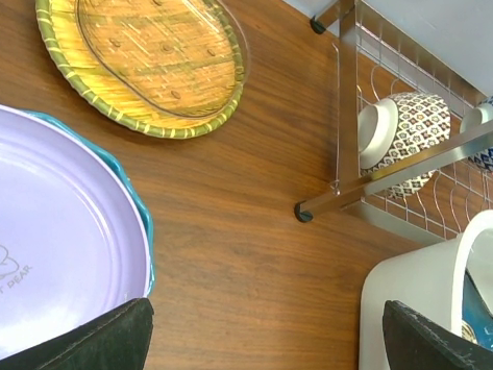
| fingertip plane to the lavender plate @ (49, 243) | 4.1 inches. |
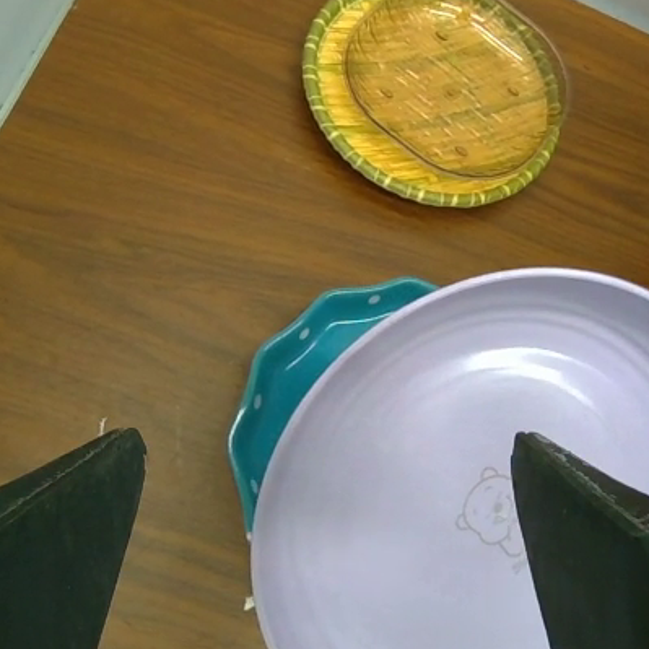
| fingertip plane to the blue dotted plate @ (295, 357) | 5.9 inches. |
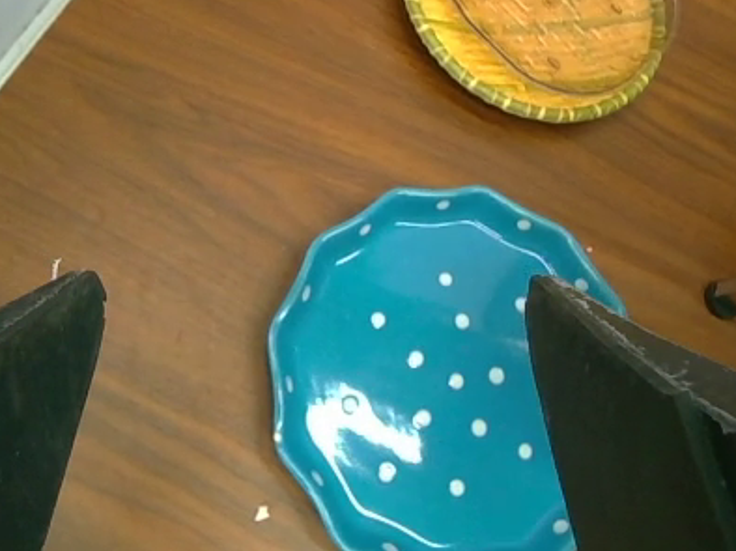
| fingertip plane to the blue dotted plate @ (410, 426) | 2.6 inches. |
